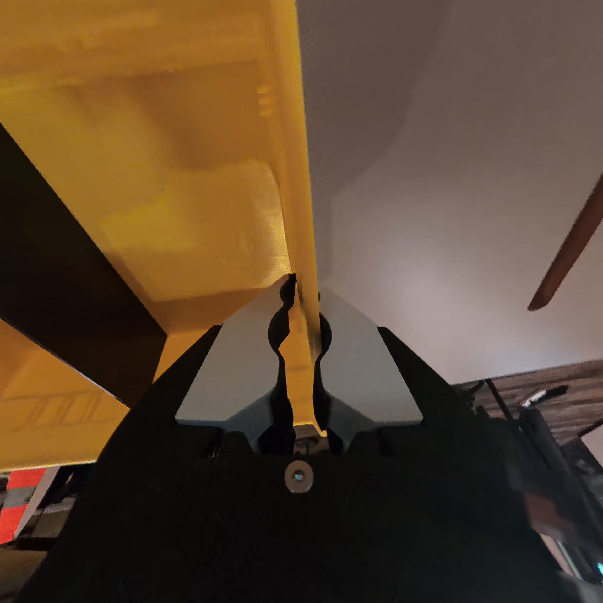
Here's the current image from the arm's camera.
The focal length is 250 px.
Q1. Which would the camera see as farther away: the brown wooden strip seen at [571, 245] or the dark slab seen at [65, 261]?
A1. That would be the brown wooden strip.

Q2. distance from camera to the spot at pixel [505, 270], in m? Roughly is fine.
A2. Approximately 0.22 m.

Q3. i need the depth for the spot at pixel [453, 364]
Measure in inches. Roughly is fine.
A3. The spot at pixel [453, 364] sits about 13 in away.

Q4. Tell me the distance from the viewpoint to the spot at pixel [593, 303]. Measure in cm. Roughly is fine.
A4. 27 cm, roughly.

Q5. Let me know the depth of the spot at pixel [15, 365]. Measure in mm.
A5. It's 208 mm away.

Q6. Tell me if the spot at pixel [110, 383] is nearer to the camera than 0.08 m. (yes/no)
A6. No.

